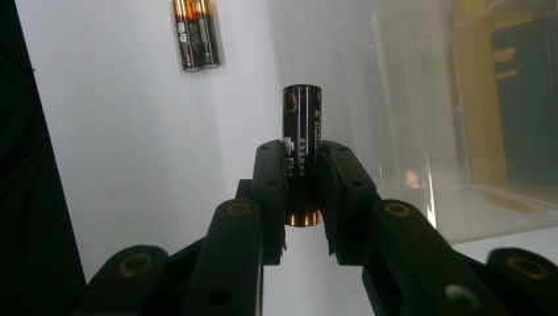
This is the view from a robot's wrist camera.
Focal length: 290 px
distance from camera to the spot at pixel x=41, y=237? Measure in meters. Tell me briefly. The z-distance from the camera to the spot at pixel x=41, y=237 is 0.296 m.
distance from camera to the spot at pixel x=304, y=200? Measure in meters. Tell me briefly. The z-distance from the camera to the spot at pixel x=304, y=200 is 0.102 m.
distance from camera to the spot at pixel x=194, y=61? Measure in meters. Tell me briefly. The z-distance from the camera to the spot at pixel x=194, y=61 is 0.207 m.
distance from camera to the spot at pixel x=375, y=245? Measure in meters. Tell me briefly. The z-distance from the camera to the spot at pixel x=375, y=245 is 0.072 m.
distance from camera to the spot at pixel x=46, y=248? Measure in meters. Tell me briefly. The z-distance from the camera to the spot at pixel x=46, y=248 is 0.296 m.
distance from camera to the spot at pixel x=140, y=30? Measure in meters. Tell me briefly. The z-distance from the camera to the spot at pixel x=140, y=30 is 0.214 m.
